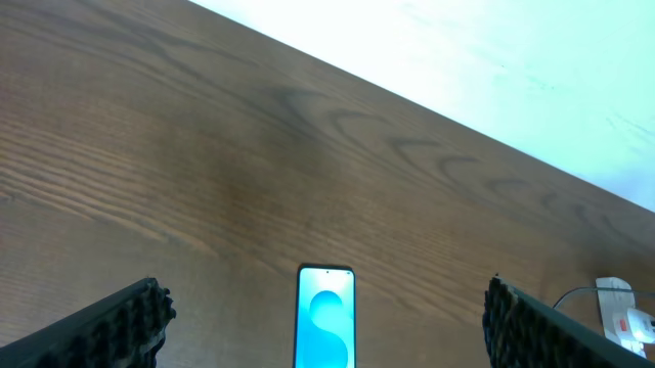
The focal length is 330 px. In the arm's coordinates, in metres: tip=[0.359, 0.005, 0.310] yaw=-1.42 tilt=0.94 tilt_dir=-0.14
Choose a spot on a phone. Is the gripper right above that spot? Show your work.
Phone: pixel (326, 327)
Going straight down, the gripper lands at: (223, 325)
Offset right in the image ~ 0.117 m
Offset up in the image ~ 0.000 m
Image right, in the arm's axes = (cos(yaw), sin(yaw)) = (cos(-1.42), sin(-1.42)) = (0.150, -0.989)
Image up, in the arm's axes = (-sin(yaw), cos(yaw)) = (0.989, 0.150)
Move = offset right * image right + offset up * image up = 0.117 * (0.150, -0.989) + 0.000 * (0.989, 0.150) = (0.018, -0.116) m
Goal = tip + move = (0.359, 0.005) + (0.018, -0.116) = (0.377, -0.111) m
Length of the move = sqrt(0.018**2 + (-0.116)**2) = 0.117 m
Lined up (within 0.02 m)? 0.117 >= 0.02, so no
